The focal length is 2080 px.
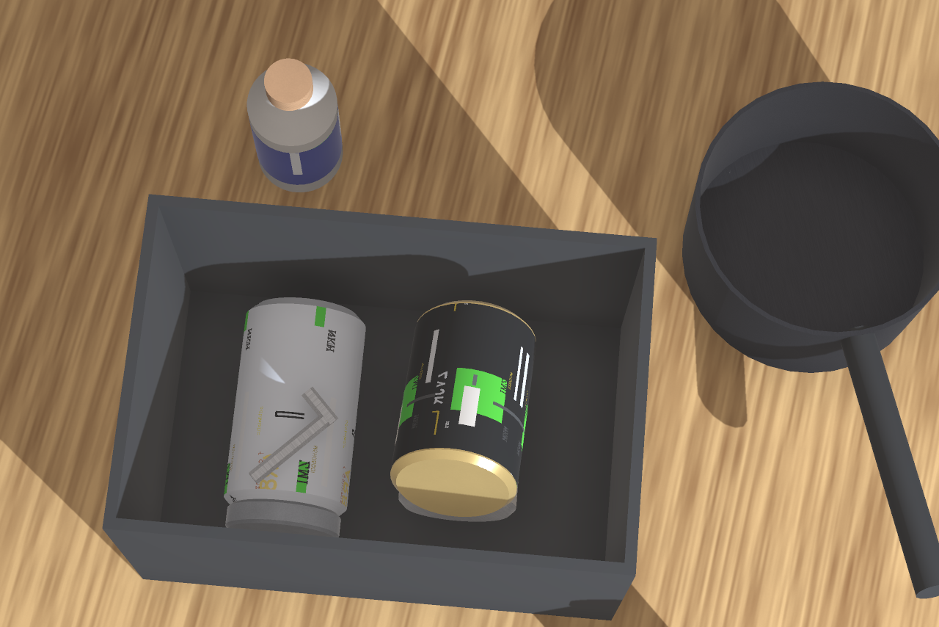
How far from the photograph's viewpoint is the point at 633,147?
1.421m

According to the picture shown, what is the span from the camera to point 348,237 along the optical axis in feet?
4.101

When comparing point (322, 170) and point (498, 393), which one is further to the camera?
point (322, 170)

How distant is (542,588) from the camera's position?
123.3 cm

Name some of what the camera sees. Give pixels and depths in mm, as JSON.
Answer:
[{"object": "bottle", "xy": [296, 125], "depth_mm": 1317}, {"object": "jar", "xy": [278, 410], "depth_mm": 1283}]

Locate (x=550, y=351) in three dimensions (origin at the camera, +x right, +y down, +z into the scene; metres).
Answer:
(0.054, 0.025, 1.376)

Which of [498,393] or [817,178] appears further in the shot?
[817,178]

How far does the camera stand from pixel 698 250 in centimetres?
132.4

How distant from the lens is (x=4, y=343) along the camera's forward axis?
1375 mm

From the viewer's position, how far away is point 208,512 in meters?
1.341

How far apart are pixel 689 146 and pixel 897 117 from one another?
150mm

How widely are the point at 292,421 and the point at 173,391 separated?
0.107 meters

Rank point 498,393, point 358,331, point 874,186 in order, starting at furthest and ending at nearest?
point 874,186 → point 358,331 → point 498,393

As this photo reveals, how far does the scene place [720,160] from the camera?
1383 mm

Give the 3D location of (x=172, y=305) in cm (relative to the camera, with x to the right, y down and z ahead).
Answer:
(-18.7, -0.5, 131.2)

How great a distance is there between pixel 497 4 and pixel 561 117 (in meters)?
0.094

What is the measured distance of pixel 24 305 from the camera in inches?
54.43

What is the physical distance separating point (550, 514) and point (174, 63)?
0.405 metres
